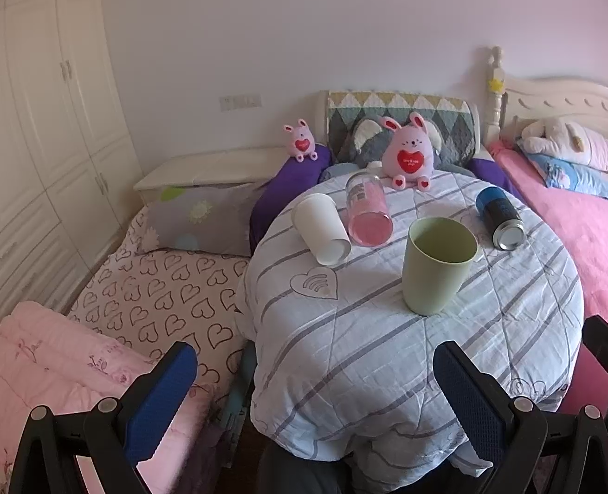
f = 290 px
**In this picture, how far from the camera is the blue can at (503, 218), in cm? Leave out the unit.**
36.8

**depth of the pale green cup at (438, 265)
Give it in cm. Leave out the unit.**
25.6

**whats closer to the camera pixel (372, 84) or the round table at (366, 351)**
round table at (366, 351)

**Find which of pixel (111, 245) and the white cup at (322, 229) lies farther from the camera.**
pixel (111, 245)

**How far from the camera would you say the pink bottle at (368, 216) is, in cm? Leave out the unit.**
40.1

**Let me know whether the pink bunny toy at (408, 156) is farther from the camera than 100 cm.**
No.

